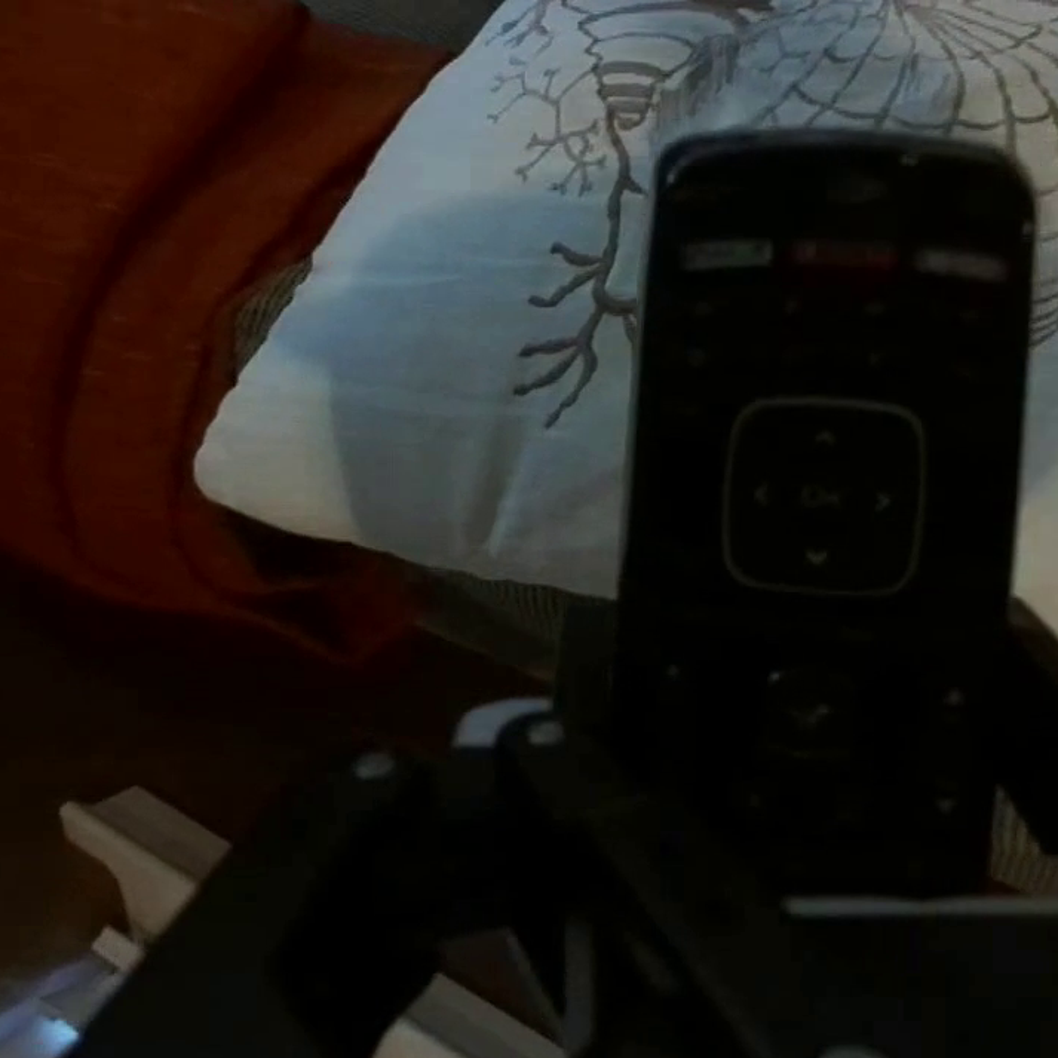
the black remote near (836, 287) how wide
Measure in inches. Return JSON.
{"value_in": 2}
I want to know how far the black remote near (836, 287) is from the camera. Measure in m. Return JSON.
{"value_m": 0.15}
